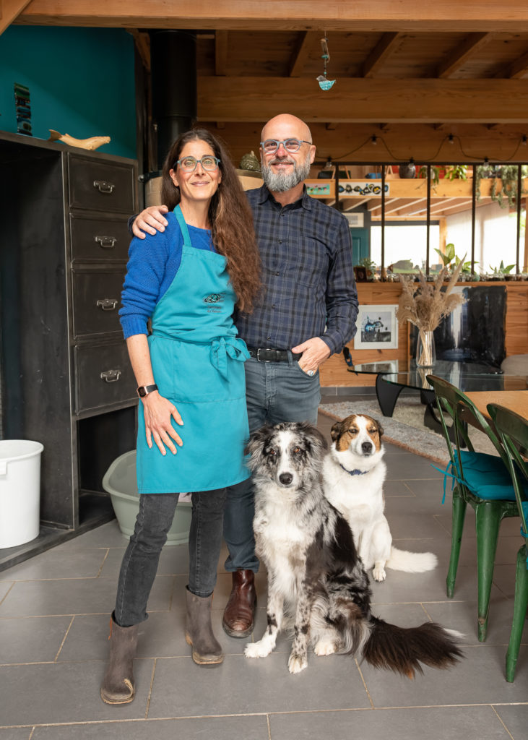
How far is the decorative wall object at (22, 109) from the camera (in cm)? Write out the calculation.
Endpoints: (21, 84), (24, 135)
Physical size ≈ 24.5 cm
Size in pixels = √((24 − 21)² + (135 − 84)²) = 51 px
Focal length ≈ 650 px
Distance = focal length × physical size / size in pixels = 650 × 24.5 / 51 = 312.3 cm
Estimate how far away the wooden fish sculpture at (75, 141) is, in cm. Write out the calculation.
Endpoints: (49, 136), (108, 143)
Physical size ≈ 30.8 cm
Size in pixels = √((108 − 49)² + (143 − 136)²) = 59 px
Distance = focal length × physical size / size in pixels = 650 × 30.8 / 59 = 339.3 cm
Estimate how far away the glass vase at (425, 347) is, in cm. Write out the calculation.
Endpoints: (427, 331), (425, 368)
Physical size ≈ 33.0 cm
Size in pixels = √((427 − 425)² + (368 − 331)²) = 37 px
Distance = focal length × physical size / size in pixels = 650 × 33.0 / 37 = 579.7 cm
